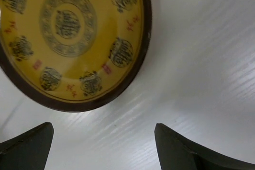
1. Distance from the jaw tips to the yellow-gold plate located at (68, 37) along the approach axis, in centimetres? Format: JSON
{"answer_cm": 7.2}
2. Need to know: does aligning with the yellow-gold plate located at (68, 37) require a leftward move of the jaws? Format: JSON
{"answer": true}
